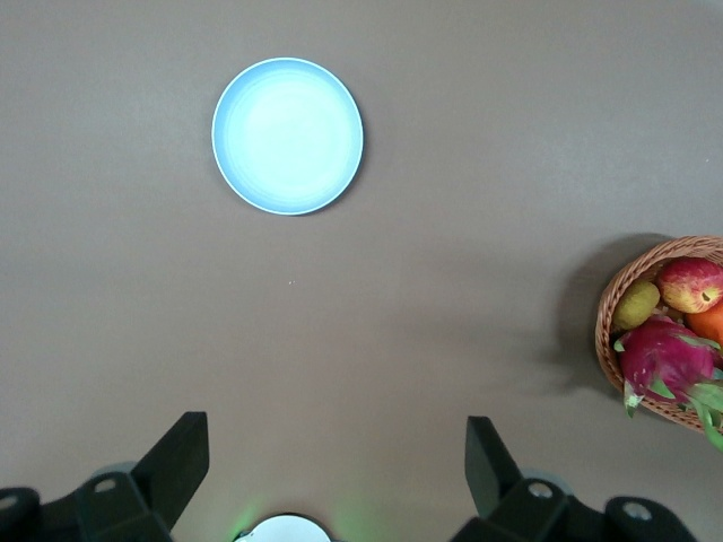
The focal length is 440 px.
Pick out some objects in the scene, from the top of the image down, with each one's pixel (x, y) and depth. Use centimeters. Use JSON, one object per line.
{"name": "light blue plate", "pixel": [287, 133], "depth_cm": 58.2}
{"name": "brown wicker basket", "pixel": [646, 265], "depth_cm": 56.1}
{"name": "red apple", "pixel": [687, 285], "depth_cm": 55.7}
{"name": "pink dragon fruit", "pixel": [661, 359], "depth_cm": 53.6}

